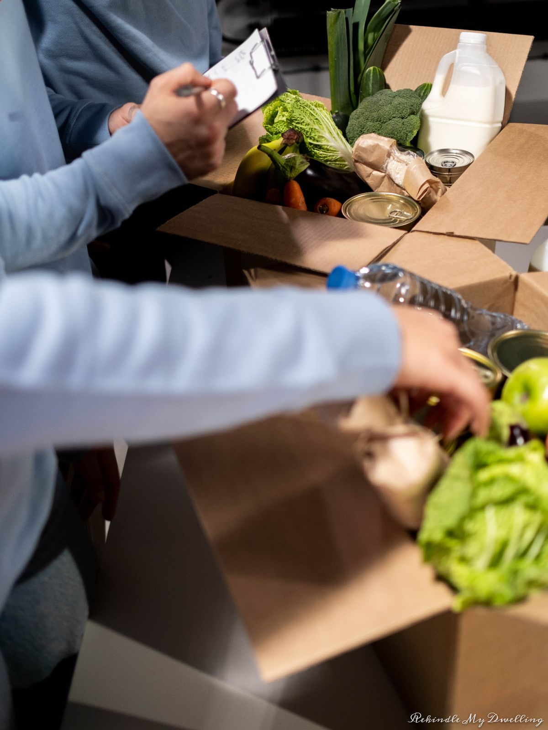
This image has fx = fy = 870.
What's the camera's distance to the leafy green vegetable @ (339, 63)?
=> 68.2 inches
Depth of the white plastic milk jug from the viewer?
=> 63.5 inches
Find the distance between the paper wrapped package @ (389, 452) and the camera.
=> 35.5 inches
